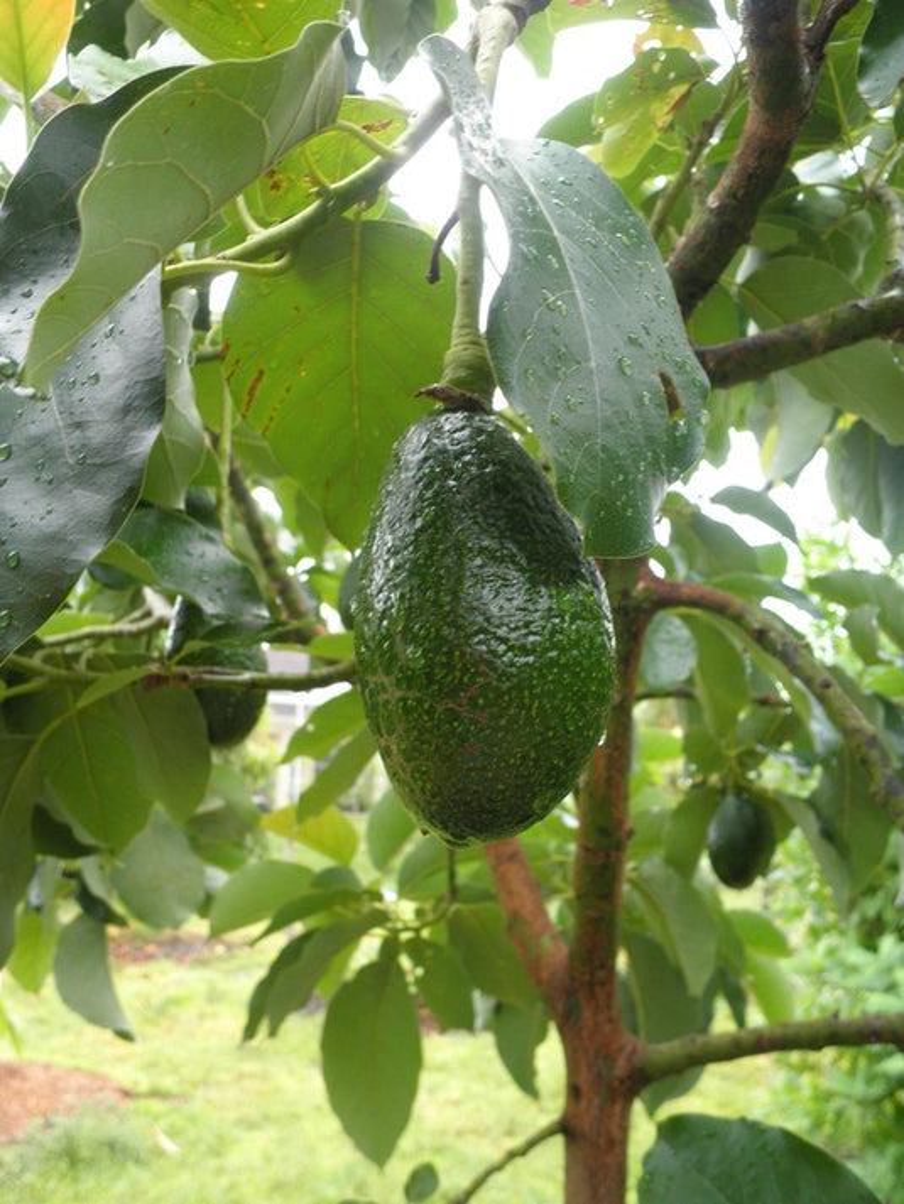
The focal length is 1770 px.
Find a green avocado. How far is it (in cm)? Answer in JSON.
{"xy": [479, 630], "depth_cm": 49.6}
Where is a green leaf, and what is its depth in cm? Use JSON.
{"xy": [583, 326], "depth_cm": 46.6}
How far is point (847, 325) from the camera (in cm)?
63.6
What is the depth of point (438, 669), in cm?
49.6
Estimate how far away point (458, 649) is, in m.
0.496
